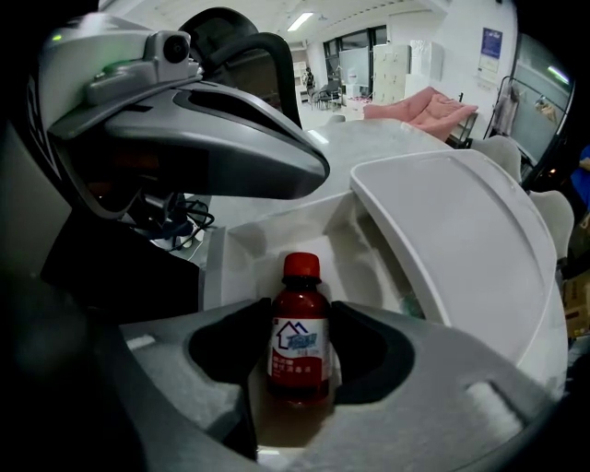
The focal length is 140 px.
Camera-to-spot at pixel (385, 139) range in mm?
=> Looks like 290 mm.
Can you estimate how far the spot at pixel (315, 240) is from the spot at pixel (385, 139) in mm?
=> About 351 mm.
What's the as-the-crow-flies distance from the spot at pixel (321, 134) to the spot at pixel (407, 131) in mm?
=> Roughly 275 mm.
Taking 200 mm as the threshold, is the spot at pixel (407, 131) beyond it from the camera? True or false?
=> true
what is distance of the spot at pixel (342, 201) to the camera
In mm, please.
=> Roughly 131 mm from the viewpoint.
